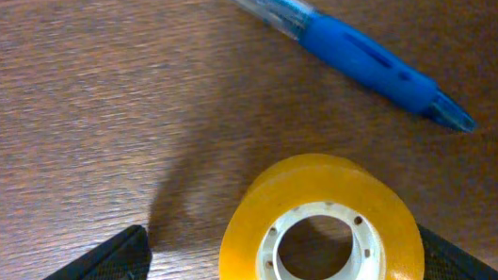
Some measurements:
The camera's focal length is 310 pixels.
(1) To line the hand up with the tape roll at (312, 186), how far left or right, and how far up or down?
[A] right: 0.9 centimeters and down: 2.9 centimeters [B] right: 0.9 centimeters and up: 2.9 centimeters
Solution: B
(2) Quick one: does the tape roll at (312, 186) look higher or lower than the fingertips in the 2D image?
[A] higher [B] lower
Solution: A
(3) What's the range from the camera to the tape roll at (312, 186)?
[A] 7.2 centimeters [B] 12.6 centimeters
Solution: A
